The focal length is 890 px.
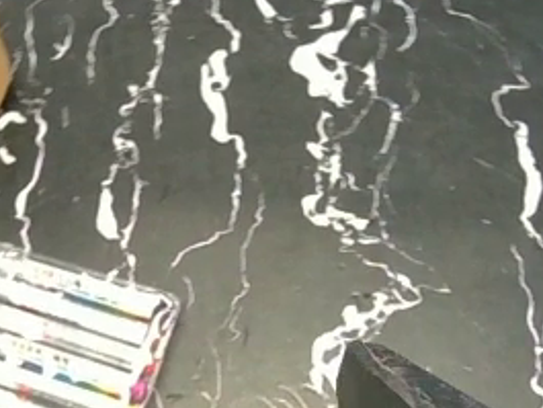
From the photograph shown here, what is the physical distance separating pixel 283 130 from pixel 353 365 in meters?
0.309

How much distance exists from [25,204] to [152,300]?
0.289ft

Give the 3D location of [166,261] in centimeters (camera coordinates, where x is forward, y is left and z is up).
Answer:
(41.9, 5.0, -2.7)

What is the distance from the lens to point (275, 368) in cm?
39.9

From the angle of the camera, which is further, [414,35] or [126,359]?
[414,35]

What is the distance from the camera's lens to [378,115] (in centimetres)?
45.0

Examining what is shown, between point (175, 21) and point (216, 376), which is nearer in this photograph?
point (216, 376)

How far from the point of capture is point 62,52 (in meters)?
0.466

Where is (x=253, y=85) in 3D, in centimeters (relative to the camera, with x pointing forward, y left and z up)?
(45.7, 1.1, 6.0)

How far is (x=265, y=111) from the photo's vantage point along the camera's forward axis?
0.451 m

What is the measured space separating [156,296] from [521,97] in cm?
20.1

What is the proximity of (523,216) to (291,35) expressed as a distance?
14.5 centimetres

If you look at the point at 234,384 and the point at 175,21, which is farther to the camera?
the point at 175,21

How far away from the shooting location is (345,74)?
0.459 m

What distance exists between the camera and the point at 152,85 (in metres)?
0.457

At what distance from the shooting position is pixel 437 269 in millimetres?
418

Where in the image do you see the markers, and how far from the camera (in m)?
[5, 372], 0.382 m

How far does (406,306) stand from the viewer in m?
0.411
